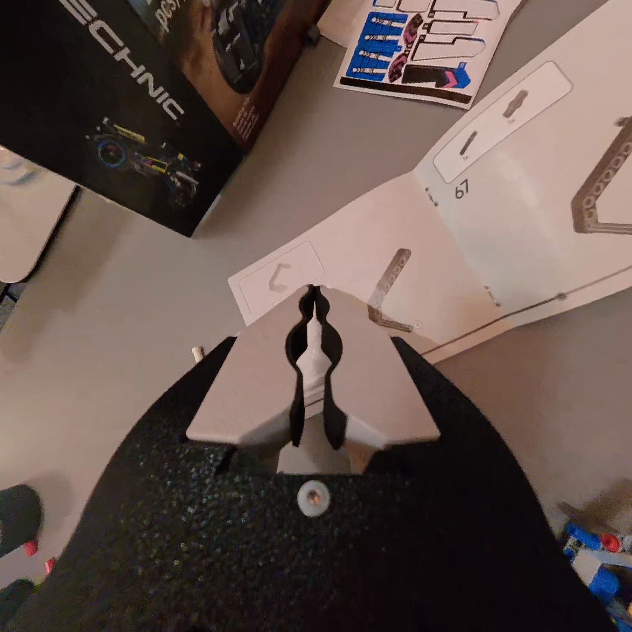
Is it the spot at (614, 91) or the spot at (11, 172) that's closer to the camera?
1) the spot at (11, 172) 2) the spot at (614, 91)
2) the spot at (614, 91)
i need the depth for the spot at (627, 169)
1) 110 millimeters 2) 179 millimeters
1) 110 millimeters
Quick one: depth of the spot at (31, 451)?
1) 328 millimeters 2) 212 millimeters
2) 212 millimeters
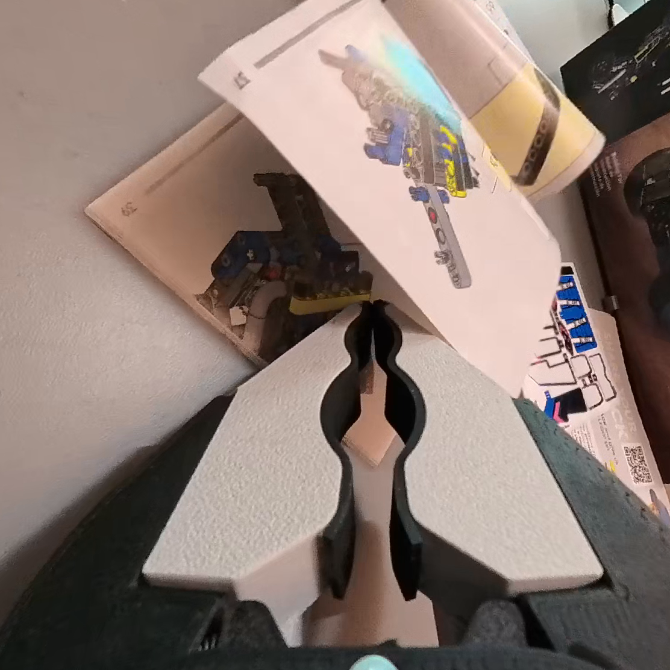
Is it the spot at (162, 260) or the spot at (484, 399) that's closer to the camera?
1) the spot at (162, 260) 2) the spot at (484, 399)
2) the spot at (484, 399)
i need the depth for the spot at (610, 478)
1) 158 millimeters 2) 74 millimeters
2) 74 millimeters
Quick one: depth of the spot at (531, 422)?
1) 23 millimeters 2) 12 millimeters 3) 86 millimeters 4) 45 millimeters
3) 86 millimeters
